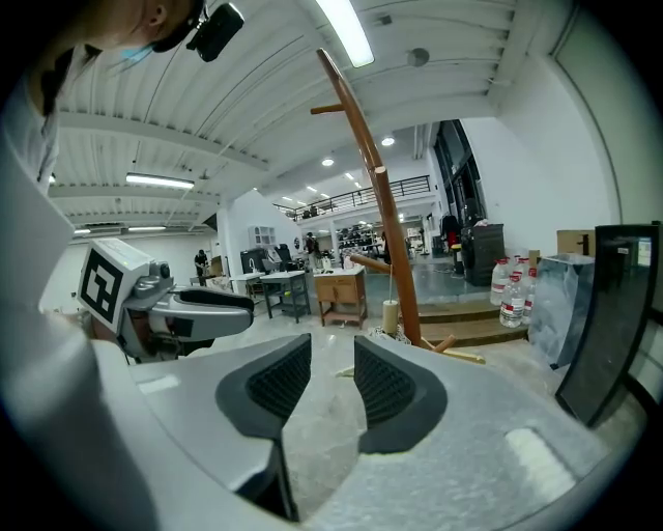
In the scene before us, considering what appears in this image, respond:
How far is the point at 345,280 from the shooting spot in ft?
6.154

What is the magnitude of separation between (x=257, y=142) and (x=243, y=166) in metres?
0.549

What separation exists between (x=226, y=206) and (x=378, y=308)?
3.896 m

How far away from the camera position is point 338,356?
1.448 meters

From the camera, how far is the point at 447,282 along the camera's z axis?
2231 mm

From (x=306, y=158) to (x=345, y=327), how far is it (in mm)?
2625

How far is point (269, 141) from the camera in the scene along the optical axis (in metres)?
1.925

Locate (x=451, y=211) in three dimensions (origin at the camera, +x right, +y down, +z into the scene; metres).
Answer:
(4.281, -1.761, 4.723)

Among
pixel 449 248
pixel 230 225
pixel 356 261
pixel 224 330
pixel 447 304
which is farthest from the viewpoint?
pixel 449 248

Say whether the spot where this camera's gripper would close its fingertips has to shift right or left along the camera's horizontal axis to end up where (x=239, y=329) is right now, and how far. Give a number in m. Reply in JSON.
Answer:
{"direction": "left", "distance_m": 0.092}

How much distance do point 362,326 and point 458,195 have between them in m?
4.872

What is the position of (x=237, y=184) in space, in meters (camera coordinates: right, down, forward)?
(-2.024, -1.619, 2.857)

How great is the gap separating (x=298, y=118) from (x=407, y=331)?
243.9 centimetres

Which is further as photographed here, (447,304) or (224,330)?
(447,304)

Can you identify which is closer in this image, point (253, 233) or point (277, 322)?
point (277, 322)

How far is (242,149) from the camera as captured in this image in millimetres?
1953

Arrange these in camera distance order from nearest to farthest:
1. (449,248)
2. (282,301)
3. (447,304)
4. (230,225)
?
(447,304), (282,301), (230,225), (449,248)

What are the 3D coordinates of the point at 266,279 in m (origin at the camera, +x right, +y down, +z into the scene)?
(-1.076, 0.322, 2.438)

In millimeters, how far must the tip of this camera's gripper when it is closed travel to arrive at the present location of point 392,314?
216

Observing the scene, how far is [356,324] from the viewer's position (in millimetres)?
2050

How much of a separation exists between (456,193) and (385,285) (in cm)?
397.1

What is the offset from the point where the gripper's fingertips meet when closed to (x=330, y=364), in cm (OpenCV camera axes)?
(-0.7, 95.1, 123.0)

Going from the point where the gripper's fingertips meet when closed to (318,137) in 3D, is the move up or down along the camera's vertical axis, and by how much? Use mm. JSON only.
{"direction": "up", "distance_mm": 1862}

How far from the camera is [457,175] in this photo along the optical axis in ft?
11.229

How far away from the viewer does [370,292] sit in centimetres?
256.0

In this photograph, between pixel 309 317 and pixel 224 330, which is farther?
pixel 309 317

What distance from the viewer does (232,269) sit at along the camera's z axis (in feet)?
10.721
